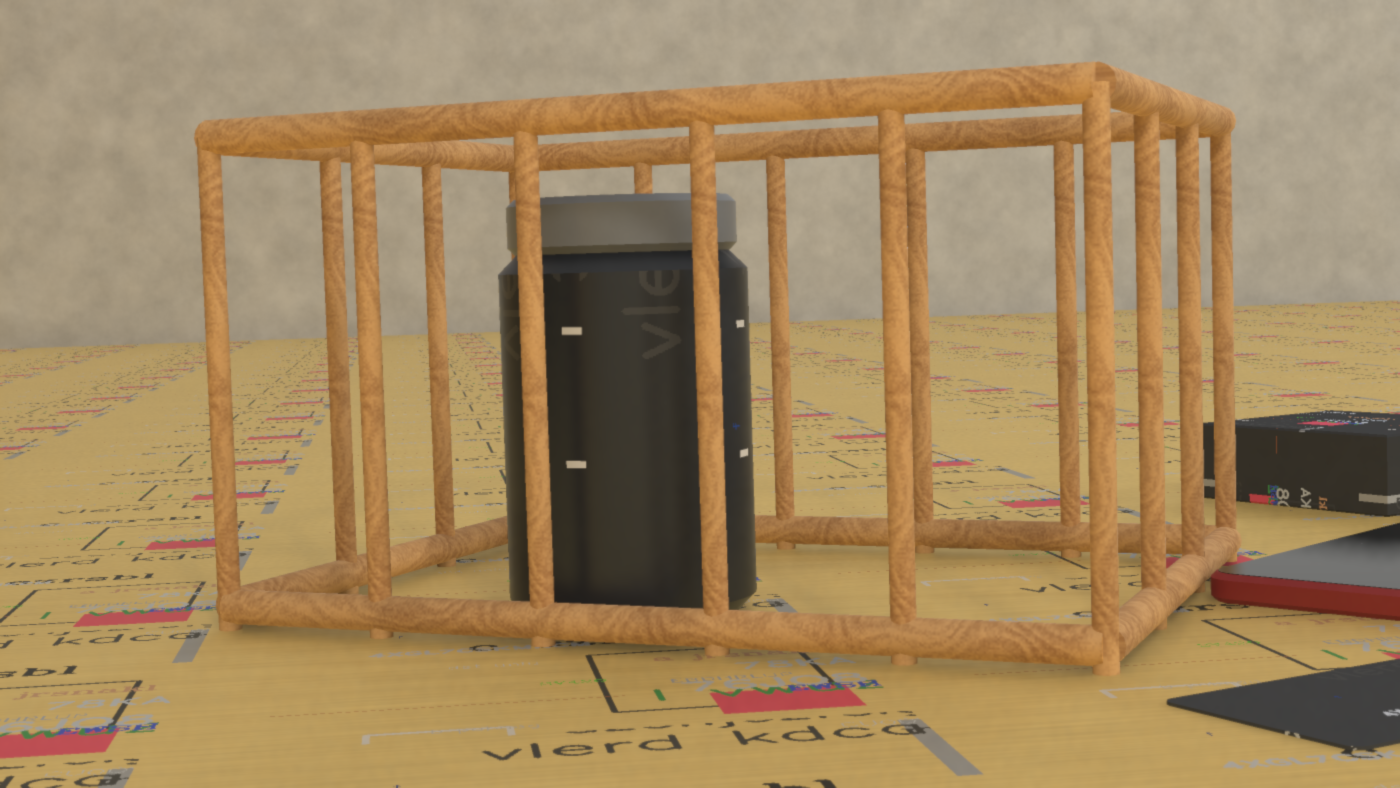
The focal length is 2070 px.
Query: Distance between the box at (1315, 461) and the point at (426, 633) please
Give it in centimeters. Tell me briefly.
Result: About 36.1 centimeters, straight-line.
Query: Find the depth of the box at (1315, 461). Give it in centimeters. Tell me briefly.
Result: Depth: 74.7 centimeters.
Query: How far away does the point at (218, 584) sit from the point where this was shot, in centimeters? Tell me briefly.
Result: 56.4 centimeters or so.
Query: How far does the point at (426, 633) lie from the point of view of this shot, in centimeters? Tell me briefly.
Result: Approximately 54.1 centimeters.
